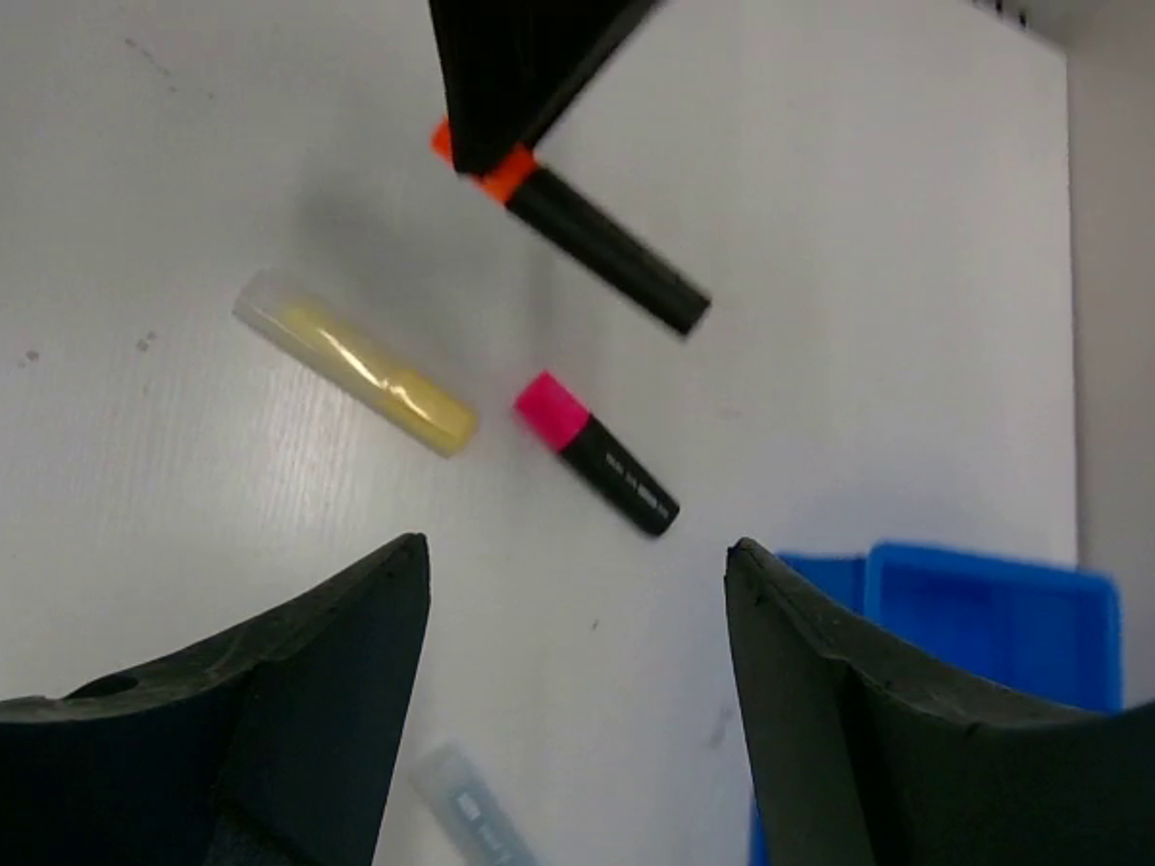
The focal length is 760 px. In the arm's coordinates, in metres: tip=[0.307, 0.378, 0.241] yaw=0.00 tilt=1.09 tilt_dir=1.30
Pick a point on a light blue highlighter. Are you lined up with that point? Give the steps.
Light blue highlighter: pixel (453, 788)
Spot straight below the gripper: (374, 565)
Error right in the image ≈ 0.038 m
Error up in the image ≈ -0.100 m
Image right, in the arm's axes = (cos(yaw), sin(yaw)) = (cos(0.00), sin(0.00)) = (1.000, 0.000)
Image up, in the arm's axes = (-sin(yaw), cos(yaw)) = (0.000, 1.000)
Move = error right · image right + error up · image up = 0.038 · (1.000, 0.000) + (-0.100) · (0.000, 1.000) = (0.038, -0.100) m
Target = tip + move = (0.307, 0.378) + (0.038, -0.100) = (0.345, 0.278) m
Length of the move = √(0.038² + (-0.100)²) = 0.107 m
Lined up (within 0.02 m)? 0.107 ≥ 0.02, so no
